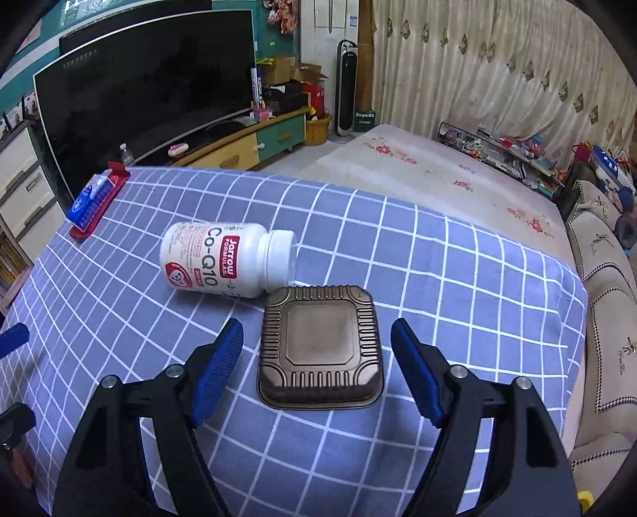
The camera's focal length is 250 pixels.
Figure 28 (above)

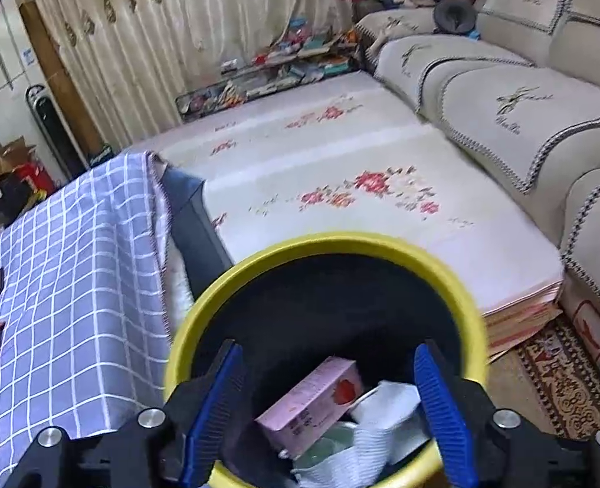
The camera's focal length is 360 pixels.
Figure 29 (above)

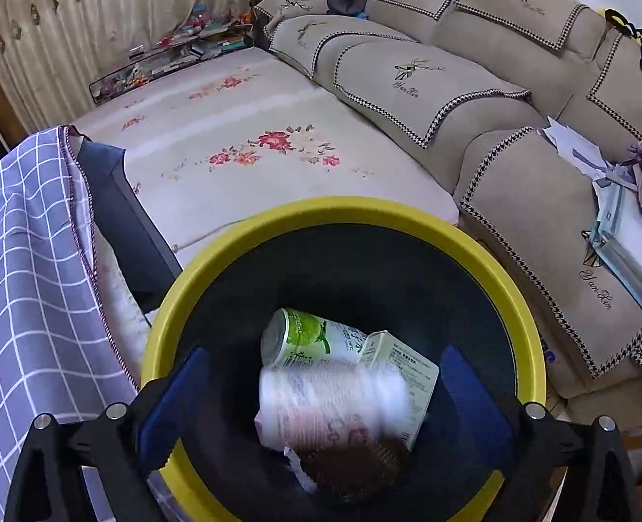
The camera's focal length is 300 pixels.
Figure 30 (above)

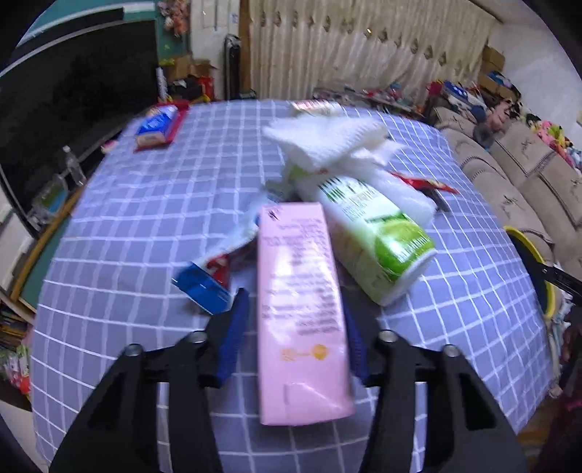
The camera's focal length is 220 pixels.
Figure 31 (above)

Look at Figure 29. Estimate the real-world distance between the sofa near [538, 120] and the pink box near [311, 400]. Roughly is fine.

871 mm

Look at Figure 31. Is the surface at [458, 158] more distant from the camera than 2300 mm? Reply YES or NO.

NO

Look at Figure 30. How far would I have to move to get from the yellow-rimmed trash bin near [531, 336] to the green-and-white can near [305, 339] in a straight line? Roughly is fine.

165 mm

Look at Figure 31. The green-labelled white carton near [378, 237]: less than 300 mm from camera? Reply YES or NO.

YES

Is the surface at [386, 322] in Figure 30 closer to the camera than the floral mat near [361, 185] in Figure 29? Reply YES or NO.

YES

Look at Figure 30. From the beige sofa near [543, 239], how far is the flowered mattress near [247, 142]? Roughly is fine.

987 mm

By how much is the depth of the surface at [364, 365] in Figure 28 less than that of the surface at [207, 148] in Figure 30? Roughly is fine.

906 mm

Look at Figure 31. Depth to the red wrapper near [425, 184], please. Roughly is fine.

198 mm

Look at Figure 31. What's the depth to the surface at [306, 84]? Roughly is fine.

2208 mm

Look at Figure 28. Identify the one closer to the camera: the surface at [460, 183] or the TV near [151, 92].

the TV near [151, 92]

